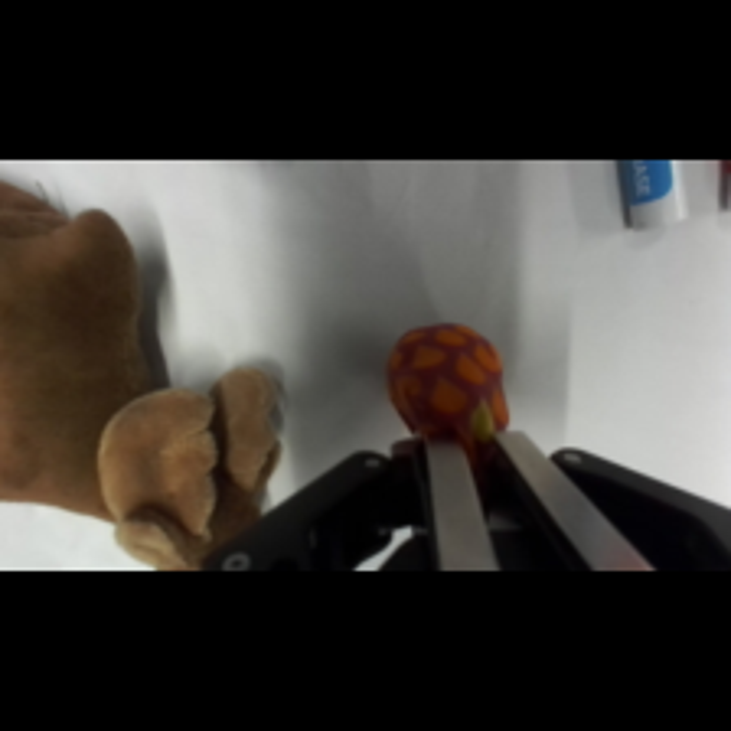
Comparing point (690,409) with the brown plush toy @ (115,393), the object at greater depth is point (690,409).
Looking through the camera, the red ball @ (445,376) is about 0.129 m away.
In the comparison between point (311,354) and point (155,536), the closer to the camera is point (155,536).
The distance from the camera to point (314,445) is 0.195 m.
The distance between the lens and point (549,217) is 0.167 m.
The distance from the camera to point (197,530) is 0.150 m.
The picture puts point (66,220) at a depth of 0.145 m.
